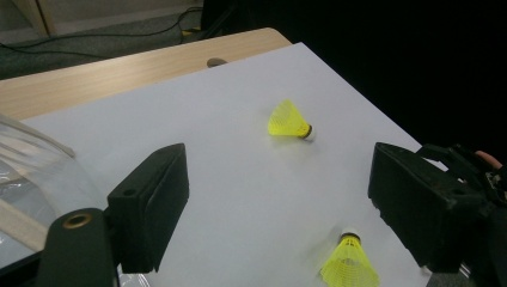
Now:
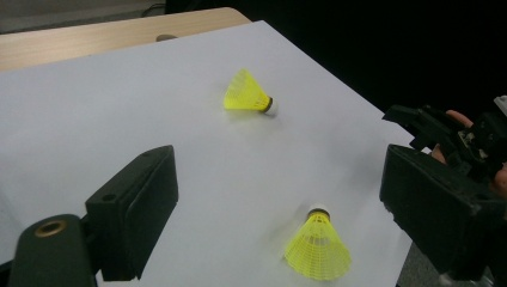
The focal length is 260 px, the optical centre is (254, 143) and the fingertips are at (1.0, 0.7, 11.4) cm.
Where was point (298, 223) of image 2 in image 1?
[332, 243]
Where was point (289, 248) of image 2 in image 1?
[324, 266]
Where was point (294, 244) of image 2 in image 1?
[328, 263]
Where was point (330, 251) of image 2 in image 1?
[360, 272]
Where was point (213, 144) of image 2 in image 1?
[259, 167]
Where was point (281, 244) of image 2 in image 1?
[317, 261]
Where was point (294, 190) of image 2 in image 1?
[329, 213]
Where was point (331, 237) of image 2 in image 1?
[362, 260]
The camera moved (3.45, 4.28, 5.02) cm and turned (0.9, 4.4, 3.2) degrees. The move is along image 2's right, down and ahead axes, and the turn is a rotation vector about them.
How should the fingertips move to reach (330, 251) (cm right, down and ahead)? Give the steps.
Same point in image 1: (360, 272)
Lens distortion: small
Without the rotation = (360, 272) rotated by (-0.9, -4.4, -3.2) degrees = (345, 268)
Shift in y = 268 - 251 = 17 px
Pixels from centre = 268 - 143 = 125 px
Depth = (focal length * move down - pixels from centre * move ahead) / shift = (260 * 4.28 - 125 * 5.02) / 17 = (1112.8 - 627.5) / 17 = 485.3 / 17 = 28.5 cm
Right of the camera = (x - centre x) * depth / focal length = (330 - 254) * 28.5 / 260 = 8.3 cm
Down from the camera = (y - centre y) * depth / focal length = (251 - 143) * 28.5 / 260 = 11.8 cm
Offset = (right, down, depth) - fingertips = (8.3, 11.8, 28.5) - (1.0, 0.7, 11.4) = (7.3, 11.1, 17.1) cm
Between the fingers? no
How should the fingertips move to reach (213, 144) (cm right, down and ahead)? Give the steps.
Same point in image 1: (259, 167)
Lens distortion: small
Without the rotation = (259, 167) rotated by (-0.9, -4.4, -3.2) degrees = (240, 171)
Shift in x = 240 - 213 = 27 px
Pixels from centre = 240 - 254 = -14 px
Depth = (focal length * move right - pixels from centre * move ahead) / shift = (260 * 3.45 - (-14) * 5.02) / 27 = (897 - (-70.28)) / 27 = 967.28 / 27 = 35.8 cm
Right of the camera = (x - centre x) * depth / focal length = (213 - 254) * 35.8 / 260 = -5.6 cm
Down from the camera = (y - centre y) * depth / focal length = (144 - 143) * 35.8 / 260 = 0.1 cm
Offset = (right, down, depth) - fingertips = (-5.6, 0.1, 35.8) - (1.0, 0.7, 11.4) = (-6.6, -0.6, 24.4) cm
Between the fingers? no
